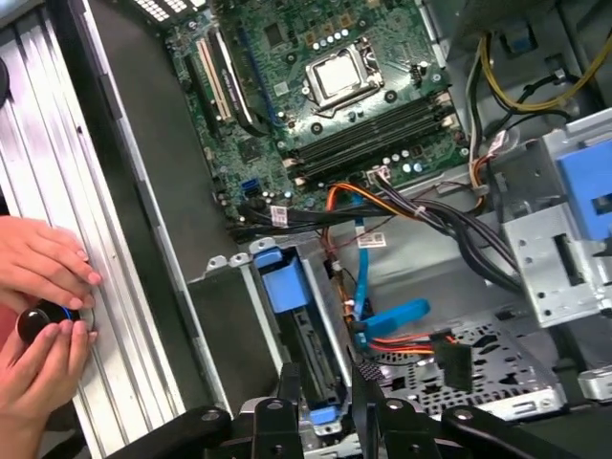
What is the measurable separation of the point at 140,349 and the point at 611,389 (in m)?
0.444

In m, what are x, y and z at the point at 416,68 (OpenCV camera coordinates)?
(0.102, -0.152, 0.342)

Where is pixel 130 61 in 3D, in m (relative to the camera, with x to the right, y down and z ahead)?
(-0.145, -0.144, 0.312)

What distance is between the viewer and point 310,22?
369 mm

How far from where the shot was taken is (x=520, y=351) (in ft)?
0.903

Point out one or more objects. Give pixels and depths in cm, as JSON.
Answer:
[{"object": "drive cage", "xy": [225, 306], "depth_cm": 33.5}, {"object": "disk", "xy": [288, 290], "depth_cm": 24.2}]

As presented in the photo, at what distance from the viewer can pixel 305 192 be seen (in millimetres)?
379

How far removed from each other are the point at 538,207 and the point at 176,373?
10.05 inches

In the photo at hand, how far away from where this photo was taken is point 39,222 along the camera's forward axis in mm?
466

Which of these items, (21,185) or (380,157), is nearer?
(380,157)

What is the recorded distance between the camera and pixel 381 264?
38.5 cm

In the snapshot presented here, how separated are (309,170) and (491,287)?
20.7 centimetres

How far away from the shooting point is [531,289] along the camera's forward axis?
20.5cm

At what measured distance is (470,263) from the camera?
0.836 ft

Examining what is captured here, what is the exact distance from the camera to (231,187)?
39.6 centimetres

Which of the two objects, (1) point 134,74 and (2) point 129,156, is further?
(1) point 134,74

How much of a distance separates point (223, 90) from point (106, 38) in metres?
0.117
